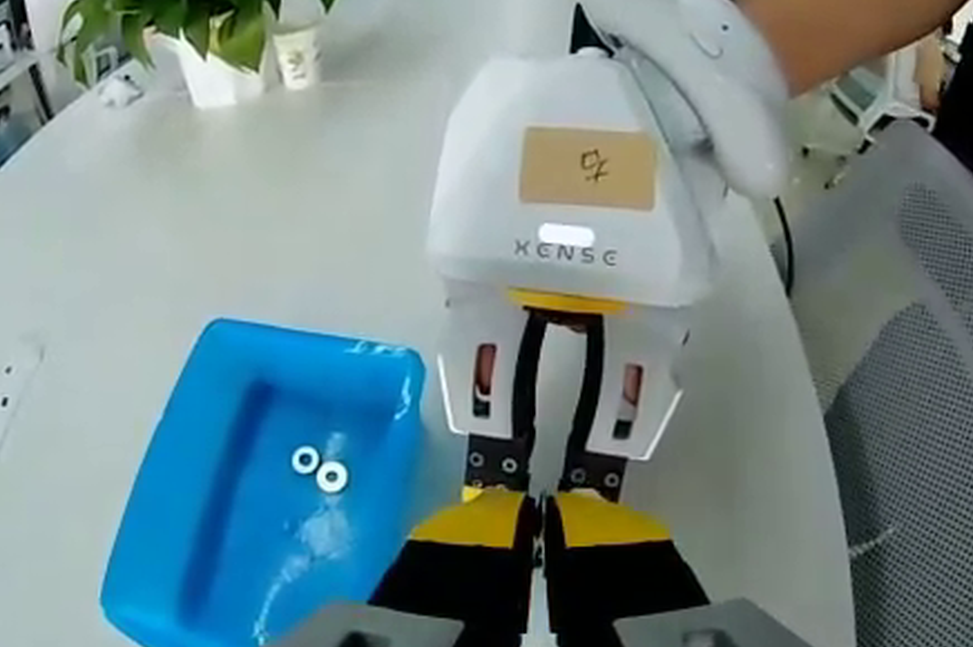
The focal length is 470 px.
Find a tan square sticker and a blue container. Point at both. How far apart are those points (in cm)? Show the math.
Tan square sticker: pixel (603, 168), depth ~ 8.8 cm
Blue container: pixel (230, 545), depth ~ 16.7 cm
Difference in the image plane ~ 22.1 cm
Depth difference = 16.7 - 8.8 = 7.9 cm
Total distance = sqrt(difference in the image plane**2 + depth difference**2) = sqrt(22.1**2 + 7.9**2) = 23.5 cm
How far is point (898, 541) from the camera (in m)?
0.182
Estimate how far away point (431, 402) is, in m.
0.244
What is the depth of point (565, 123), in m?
0.090
